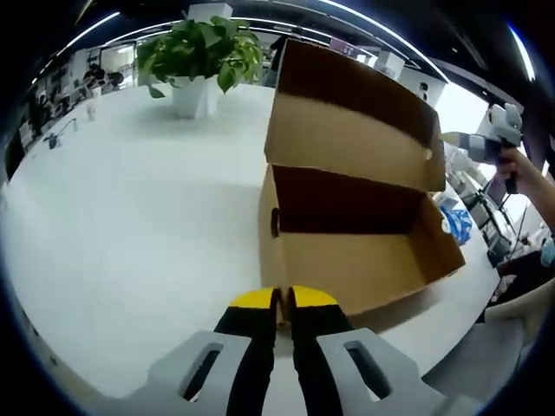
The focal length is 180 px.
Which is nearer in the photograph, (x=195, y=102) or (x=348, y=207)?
(x=348, y=207)

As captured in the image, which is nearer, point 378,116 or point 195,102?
point 378,116

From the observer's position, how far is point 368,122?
0.218m

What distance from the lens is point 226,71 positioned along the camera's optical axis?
0.299 metres

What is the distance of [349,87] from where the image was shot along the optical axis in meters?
0.197

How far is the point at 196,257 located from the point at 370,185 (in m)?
0.243

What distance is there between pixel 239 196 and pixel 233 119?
1.010ft

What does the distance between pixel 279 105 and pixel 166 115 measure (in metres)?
0.446

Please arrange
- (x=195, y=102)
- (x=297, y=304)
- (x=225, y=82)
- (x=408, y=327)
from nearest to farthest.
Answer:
1. (x=297, y=304)
2. (x=408, y=327)
3. (x=225, y=82)
4. (x=195, y=102)

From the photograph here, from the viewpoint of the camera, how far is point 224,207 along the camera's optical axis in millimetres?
251

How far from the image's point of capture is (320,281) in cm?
20.0

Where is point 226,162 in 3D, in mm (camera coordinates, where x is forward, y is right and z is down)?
(322, -107, -81)

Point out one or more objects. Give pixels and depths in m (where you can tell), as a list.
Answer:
- potted plant [204,52]
- white table [130,199]: 0.212 m
- brown cardboard shoe box [364,269]: 0.226 m

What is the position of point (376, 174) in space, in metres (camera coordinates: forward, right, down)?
(0.246, 0.138, -0.047)

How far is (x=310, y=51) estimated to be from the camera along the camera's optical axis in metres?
0.158

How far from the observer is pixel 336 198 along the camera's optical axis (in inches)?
9.38

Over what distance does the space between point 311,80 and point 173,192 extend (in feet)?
0.824

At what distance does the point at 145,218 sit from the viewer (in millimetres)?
202
